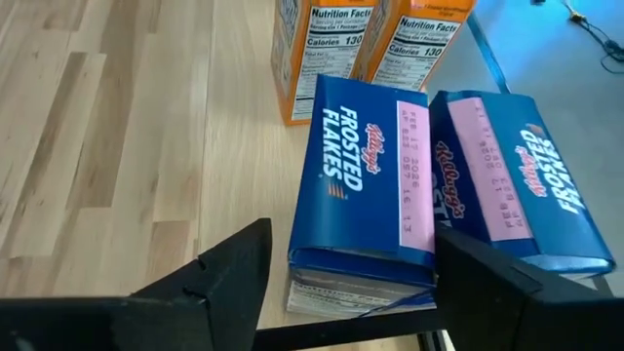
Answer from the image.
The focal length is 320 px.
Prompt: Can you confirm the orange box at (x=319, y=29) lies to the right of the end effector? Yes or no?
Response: no

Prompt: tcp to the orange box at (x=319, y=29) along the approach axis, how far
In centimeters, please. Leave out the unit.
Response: 9.9

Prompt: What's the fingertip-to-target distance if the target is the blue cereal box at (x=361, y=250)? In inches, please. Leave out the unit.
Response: 1.0

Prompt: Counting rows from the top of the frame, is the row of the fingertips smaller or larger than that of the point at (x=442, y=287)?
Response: smaller

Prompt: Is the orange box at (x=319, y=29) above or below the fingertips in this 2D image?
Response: above

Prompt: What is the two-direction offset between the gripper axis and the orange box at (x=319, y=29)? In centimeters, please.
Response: 1.0 left / 7.0 up

